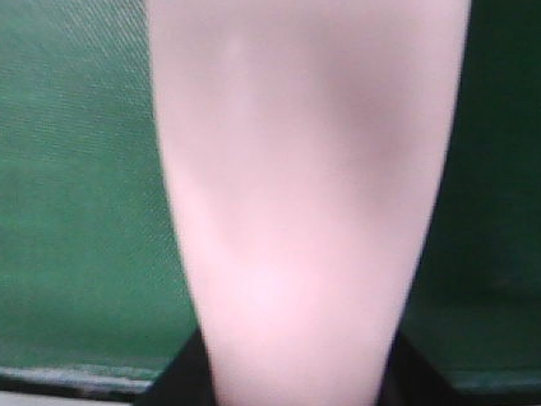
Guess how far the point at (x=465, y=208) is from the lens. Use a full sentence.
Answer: The camera is separated from the point at (x=465, y=208) by 18.6cm.
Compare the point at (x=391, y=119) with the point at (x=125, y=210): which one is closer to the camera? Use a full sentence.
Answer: Of the point at (x=391, y=119) and the point at (x=125, y=210), the camera is closer to the point at (x=391, y=119).
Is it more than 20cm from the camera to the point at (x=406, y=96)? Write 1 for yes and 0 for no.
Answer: 0
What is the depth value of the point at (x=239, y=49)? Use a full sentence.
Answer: From the viewpoint of this photo, the point at (x=239, y=49) is 7.6cm away.
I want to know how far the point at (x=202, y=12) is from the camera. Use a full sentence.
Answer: The point at (x=202, y=12) has a depth from the camera of 7.7cm.
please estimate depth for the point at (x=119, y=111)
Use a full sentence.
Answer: Looking through the camera, the point at (x=119, y=111) is about 18.3cm away.
